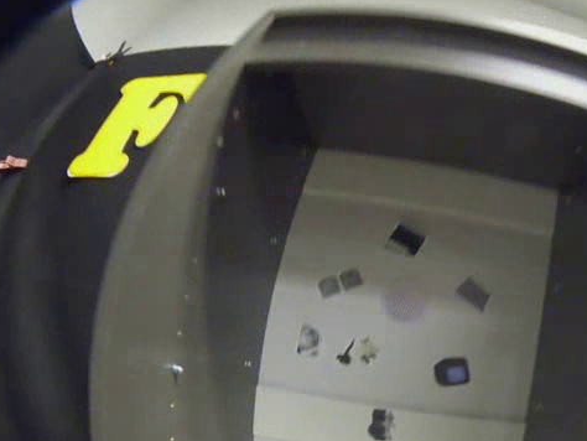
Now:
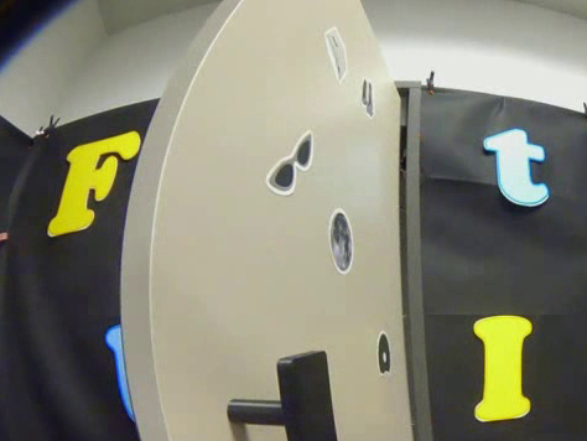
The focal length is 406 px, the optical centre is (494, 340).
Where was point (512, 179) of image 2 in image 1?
out of view
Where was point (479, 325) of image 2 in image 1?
hidden
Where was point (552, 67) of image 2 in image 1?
out of view
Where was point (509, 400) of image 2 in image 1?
out of view
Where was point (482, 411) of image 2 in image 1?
out of view
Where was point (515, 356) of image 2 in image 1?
out of view
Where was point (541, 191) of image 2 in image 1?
out of view
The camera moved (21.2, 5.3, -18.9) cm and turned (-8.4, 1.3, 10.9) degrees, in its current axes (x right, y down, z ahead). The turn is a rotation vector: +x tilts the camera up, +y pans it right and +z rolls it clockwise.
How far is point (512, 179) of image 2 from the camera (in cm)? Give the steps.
In image 1: out of view, so can't triangulate
Depth by eye ≈ 103.9 cm
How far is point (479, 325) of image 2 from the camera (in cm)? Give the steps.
In image 1: hidden, so can't triangulate
Depth by eye ≈ 104.8 cm
